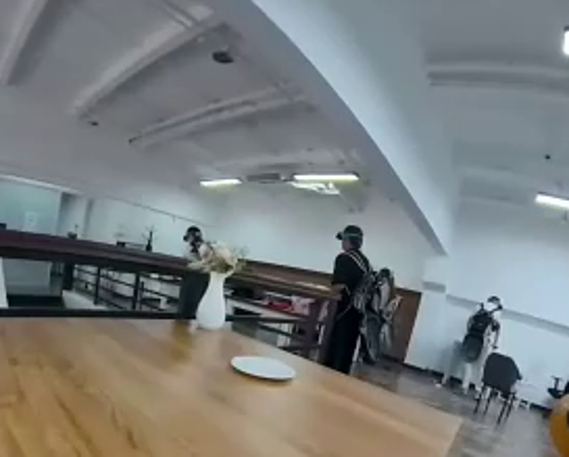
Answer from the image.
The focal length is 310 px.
Q: Which is nearer in depth, the white vase at <211, 297> or the spot at pixel <36, 278>?
A: the white vase at <211, 297>
Q: Which of these is closer to the viewer: the spot at pixel <267, 163> or the spot at pixel <117, 451>?
A: the spot at pixel <117, 451>
Q: For this image, determine the depth of the spot at pixel <234, 90>. Use meters.
A: approximately 4.78 m
Q: Depth of the spot at pixel <57, 401> from the viewer in meters?
A: approximately 0.34 m
Q: Give me the range from the camera to the spot at pixel <461, 182>. Use meters.
A: approximately 4.87 m
